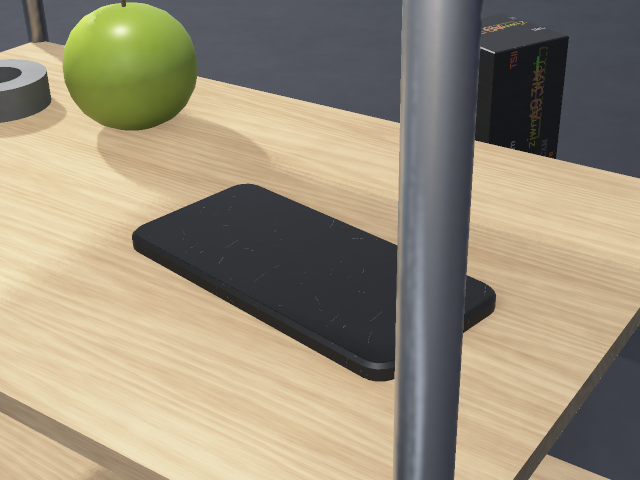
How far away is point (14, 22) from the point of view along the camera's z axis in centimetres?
148.5

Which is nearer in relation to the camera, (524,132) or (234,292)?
(234,292)

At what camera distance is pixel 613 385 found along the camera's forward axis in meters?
0.67

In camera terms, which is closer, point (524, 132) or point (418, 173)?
point (418, 173)

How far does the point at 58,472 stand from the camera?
588 mm

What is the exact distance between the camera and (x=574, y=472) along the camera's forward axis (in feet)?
1.90

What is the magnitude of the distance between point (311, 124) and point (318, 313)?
8.30 inches

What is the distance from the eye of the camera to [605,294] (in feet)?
1.28

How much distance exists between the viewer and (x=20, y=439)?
616 mm

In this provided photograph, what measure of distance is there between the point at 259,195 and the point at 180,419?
6.10 inches

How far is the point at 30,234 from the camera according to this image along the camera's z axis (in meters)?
0.45

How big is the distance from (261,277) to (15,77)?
0.29 metres

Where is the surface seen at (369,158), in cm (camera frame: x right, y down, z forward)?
(2.6, -4.3, 51.3)

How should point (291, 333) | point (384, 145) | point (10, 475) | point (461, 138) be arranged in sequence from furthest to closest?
1. point (10, 475)
2. point (384, 145)
3. point (291, 333)
4. point (461, 138)

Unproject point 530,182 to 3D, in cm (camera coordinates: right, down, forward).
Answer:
(10.5, -2.9, 48.3)

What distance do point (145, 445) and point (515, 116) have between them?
1.525 ft

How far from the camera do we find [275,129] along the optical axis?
1.807 feet
